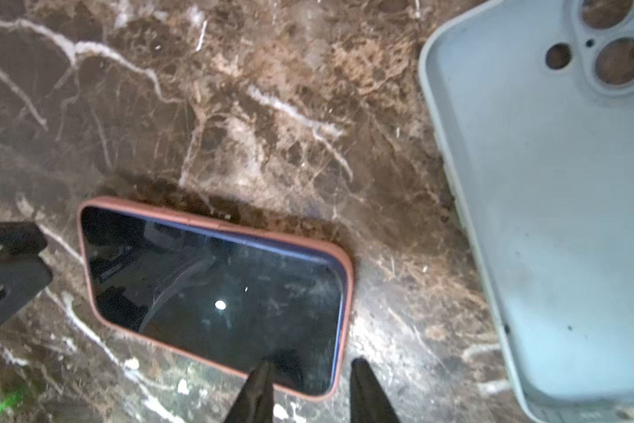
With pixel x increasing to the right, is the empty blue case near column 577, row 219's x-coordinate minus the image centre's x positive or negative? positive
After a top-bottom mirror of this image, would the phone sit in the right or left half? left
